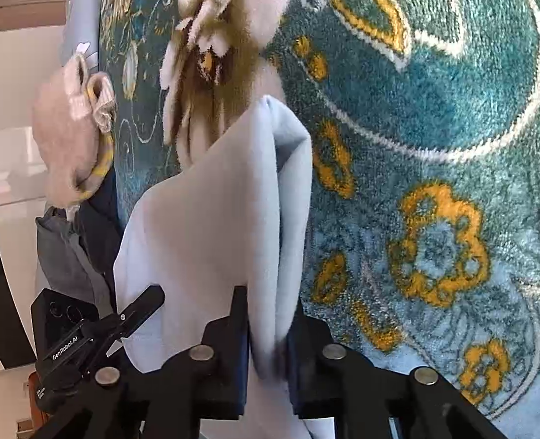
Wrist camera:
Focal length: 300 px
[request] Quick one: the spot at pixel x=42, y=150 or the spot at pixel x=105, y=386, which is farther out from the camera?
[reply] the spot at pixel x=42, y=150
[request] Quick one: the spot at pixel x=424, y=58 or the spot at pixel x=313, y=106, which is farther out from the camera?
[reply] the spot at pixel x=313, y=106
[request] Quick one: the spot at pixel x=437, y=35 or the spot at pixel x=127, y=125, which is farther out from the camera?
[reply] the spot at pixel x=127, y=125
[request] Guess how far the spot at pixel x=81, y=126 is from the lens.
[reply] about 37.4cm
[request] How far is the spot at pixel x=127, y=125 from the spot at pixel x=42, y=150?
[reply] about 34.6cm
